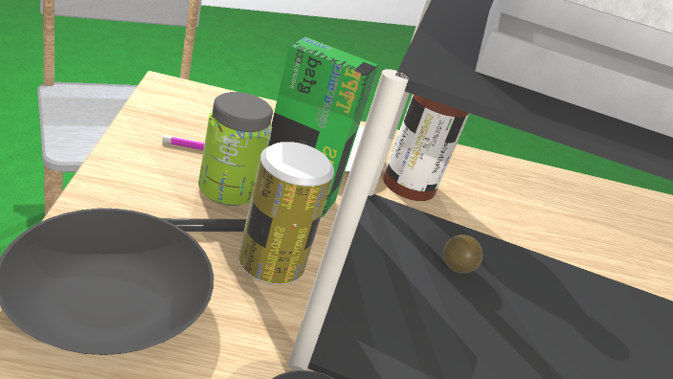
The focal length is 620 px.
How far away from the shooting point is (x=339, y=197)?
73.0 cm

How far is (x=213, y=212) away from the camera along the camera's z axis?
64.4 cm

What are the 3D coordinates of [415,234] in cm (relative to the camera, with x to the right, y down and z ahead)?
(8.8, 5.0, 69.6)

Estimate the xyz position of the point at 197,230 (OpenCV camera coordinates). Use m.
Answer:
(-0.138, 0.040, 0.606)

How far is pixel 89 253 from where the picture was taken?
54.0 cm

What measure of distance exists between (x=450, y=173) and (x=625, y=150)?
0.49 metres

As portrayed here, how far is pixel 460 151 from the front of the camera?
913 millimetres

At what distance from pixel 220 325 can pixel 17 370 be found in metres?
0.16

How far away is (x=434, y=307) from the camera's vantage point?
0.60 metres

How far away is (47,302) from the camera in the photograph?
19.11 inches

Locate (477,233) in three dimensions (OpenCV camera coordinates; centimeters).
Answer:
(16.3, 5.1, 73.0)

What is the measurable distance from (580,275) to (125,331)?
49.8cm

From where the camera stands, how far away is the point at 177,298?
52.2 centimetres

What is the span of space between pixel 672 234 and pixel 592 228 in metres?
0.13

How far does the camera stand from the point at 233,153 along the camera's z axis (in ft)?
2.03

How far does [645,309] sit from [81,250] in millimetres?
586

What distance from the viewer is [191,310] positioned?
499mm

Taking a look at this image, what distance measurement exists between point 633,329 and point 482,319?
0.568 feet
